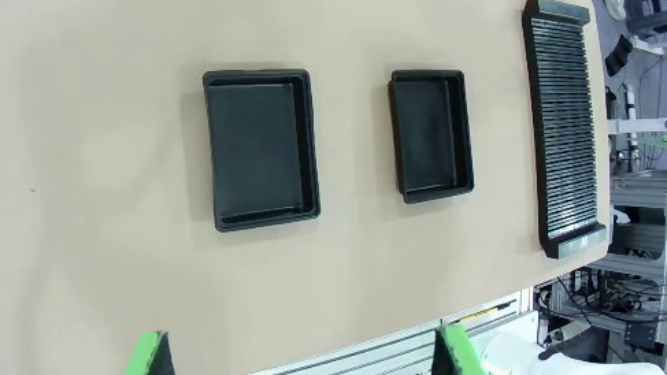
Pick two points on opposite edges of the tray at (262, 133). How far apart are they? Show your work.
True size: about 18.8 cm
Edge pixels: (255, 72), (268, 225)
Size in the image = sqrt((268 - 255)^2 + (225 - 72)^2) = 154 px
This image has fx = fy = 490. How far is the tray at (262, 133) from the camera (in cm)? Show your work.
Depth = focal length * true size / size in the image = 490 * 18.8 / 154 = 59.8 cm
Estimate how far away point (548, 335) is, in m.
2.18
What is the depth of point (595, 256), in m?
0.95
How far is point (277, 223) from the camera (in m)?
0.61
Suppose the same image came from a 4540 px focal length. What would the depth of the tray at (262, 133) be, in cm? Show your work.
Depth = focal length * true size / size in the image = 4540 * 18.8 / 154 = 554.2 cm
